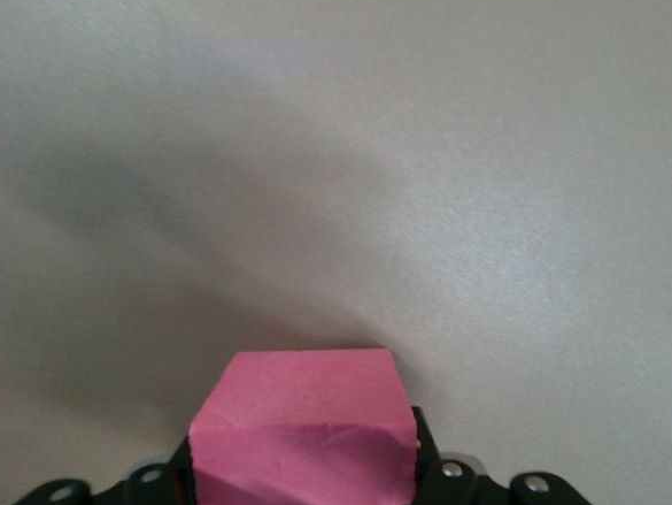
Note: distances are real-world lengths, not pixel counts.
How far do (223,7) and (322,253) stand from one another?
91mm

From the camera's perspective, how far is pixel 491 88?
0.515ft

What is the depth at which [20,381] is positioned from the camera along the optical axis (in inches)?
6.61

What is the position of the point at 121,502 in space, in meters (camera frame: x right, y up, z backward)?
(-0.050, -0.058, -0.102)

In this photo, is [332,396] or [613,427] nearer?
[332,396]

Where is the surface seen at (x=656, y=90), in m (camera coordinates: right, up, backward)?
(0.115, 0.058, -0.158)

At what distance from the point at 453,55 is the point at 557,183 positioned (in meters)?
0.06

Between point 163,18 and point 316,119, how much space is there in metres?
0.06

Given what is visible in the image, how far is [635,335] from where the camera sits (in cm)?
17.0

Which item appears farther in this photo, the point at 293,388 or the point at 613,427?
the point at 613,427

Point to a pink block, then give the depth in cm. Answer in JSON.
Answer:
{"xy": [303, 444], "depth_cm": 11.5}

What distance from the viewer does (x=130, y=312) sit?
16.5 centimetres

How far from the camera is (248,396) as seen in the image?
0.13m

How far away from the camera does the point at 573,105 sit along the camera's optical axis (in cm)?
15.8

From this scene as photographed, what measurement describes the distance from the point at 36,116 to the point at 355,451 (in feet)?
0.50

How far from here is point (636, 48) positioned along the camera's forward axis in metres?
0.16

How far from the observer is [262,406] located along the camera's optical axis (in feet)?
0.41
